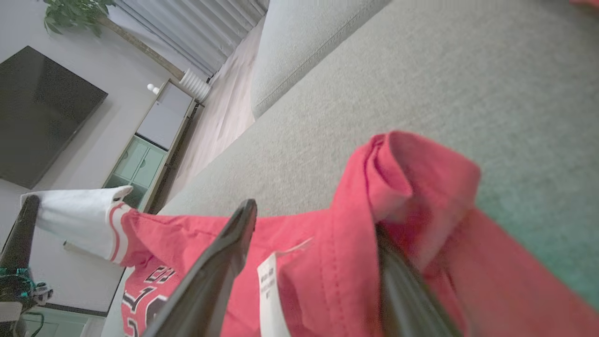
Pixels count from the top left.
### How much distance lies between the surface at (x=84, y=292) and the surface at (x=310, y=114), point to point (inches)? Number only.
92.7

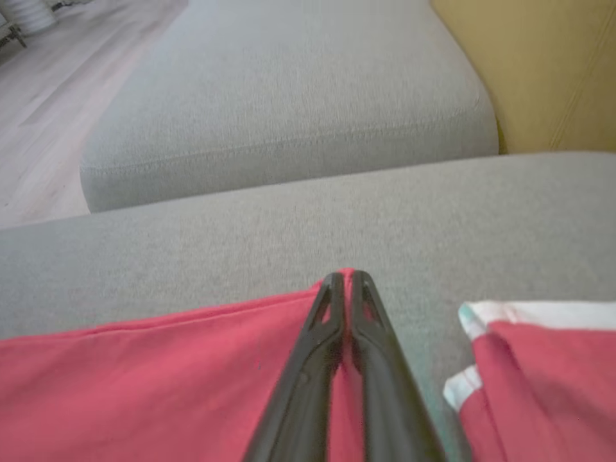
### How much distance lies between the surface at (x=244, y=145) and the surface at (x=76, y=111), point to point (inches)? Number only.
55.1

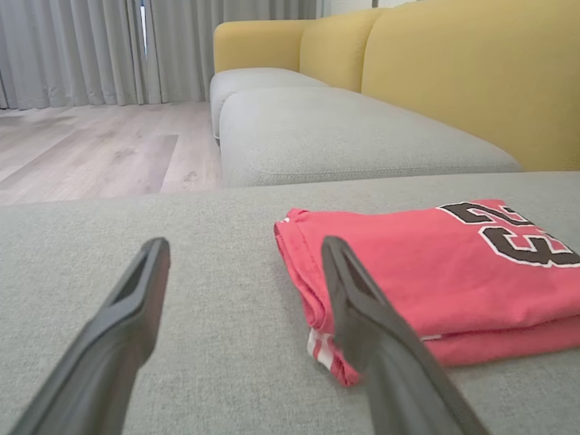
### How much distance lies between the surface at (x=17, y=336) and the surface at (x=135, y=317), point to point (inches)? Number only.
8.7

